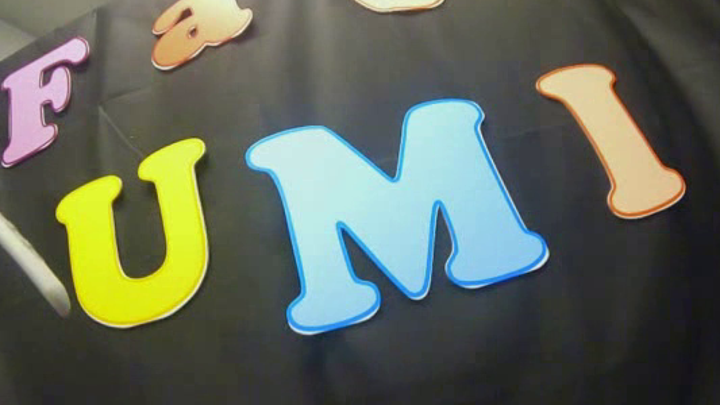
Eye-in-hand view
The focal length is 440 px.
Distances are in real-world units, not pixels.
The distance separating the point at (534,366) and the point at (297,137) is roughly 19.1 inches.
The distance separating the point at (623,380) and the point at (58,19) is roughly 127.8 inches.
Behind the point at (534,366), at a greater camera distance, sits the point at (173,174), by 7.2 inches.
The distance between the lens and the point at (623,380) is 18.2 inches.
A string stretched from the point at (173,174) to the point at (305,263) would measure 11.5 inches.
Comparing how far the point at (297,137) and the point at (58,19) are from the camera, the nearer is the point at (297,137).
The depth at the point at (312,239) is 22.3 inches.
The point at (305,263) lies at roughly 21.8 inches from the camera.
